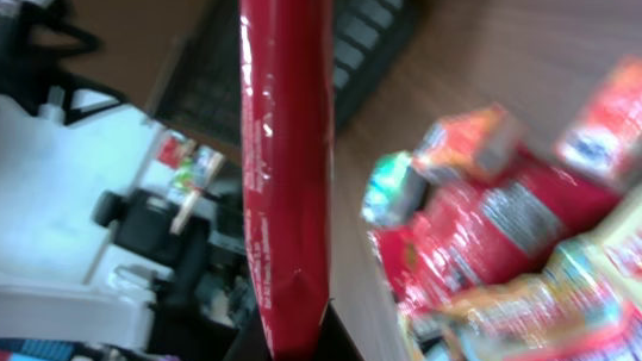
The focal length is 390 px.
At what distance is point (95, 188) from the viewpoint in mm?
2593

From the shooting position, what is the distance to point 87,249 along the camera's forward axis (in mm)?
2744

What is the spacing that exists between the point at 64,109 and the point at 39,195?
8.958 feet

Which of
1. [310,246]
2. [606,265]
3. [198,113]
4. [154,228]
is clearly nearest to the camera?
[310,246]

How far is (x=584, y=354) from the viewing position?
20.2 cm

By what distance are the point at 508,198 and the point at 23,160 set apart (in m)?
3.06

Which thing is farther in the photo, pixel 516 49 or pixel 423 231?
pixel 516 49

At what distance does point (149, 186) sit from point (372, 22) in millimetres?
2429

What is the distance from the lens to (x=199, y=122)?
59.1 cm

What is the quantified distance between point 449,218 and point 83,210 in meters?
2.95

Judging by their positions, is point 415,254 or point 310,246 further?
point 415,254

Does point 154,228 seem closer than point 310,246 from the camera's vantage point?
No

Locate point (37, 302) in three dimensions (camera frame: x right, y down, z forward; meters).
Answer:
(-0.295, 0.127, 0.383)

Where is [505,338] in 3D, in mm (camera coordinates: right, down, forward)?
(106, 91, 231)

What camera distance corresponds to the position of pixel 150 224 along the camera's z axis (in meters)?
2.55

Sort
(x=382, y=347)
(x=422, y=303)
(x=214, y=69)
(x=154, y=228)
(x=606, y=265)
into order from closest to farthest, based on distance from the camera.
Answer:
(x=606, y=265) < (x=422, y=303) < (x=382, y=347) < (x=214, y=69) < (x=154, y=228)

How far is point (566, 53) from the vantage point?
319mm

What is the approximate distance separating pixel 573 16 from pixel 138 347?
532 mm

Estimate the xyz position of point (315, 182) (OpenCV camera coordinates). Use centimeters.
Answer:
(-0.1, 0.0, 6.0)

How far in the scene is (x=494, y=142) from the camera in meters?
0.27

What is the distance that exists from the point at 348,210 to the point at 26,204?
115.99 inches

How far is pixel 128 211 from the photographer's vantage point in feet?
8.34

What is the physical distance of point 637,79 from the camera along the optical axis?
23.3cm
